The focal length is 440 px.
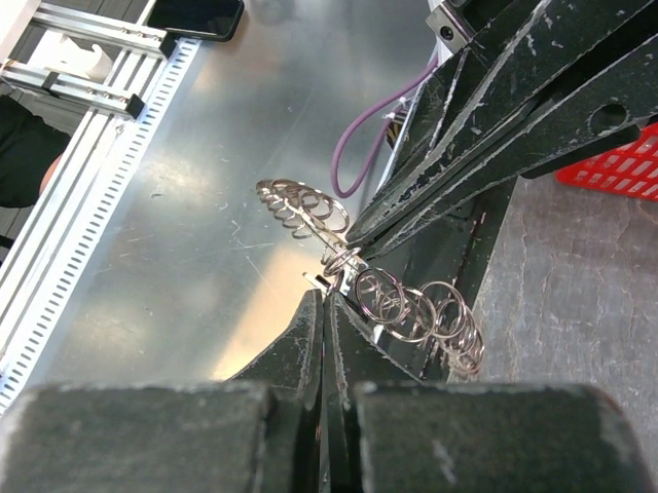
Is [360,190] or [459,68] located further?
[360,190]

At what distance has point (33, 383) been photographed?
0.576 meters

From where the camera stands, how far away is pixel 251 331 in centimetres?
54.4

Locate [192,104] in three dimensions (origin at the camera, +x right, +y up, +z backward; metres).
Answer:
(-0.199, 0.208, -0.645)

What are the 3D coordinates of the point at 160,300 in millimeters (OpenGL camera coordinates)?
(-219, -70, -575)

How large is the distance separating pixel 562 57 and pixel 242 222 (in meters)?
0.501

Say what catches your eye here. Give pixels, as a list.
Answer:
- keyring (410,309)

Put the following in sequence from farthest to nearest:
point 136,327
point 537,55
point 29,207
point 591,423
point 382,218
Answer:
1. point 29,207
2. point 136,327
3. point 382,218
4. point 537,55
5. point 591,423

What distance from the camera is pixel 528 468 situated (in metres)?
0.030

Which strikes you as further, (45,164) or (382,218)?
(45,164)

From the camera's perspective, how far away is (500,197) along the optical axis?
0.541 meters

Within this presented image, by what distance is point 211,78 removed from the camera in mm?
652

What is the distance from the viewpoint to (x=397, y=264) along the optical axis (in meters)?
0.534

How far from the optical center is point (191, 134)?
633mm

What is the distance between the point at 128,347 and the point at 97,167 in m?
0.270

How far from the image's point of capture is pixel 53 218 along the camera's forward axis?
63.6 cm

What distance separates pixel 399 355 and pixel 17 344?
0.509 meters

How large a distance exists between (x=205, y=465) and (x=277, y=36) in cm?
70.5
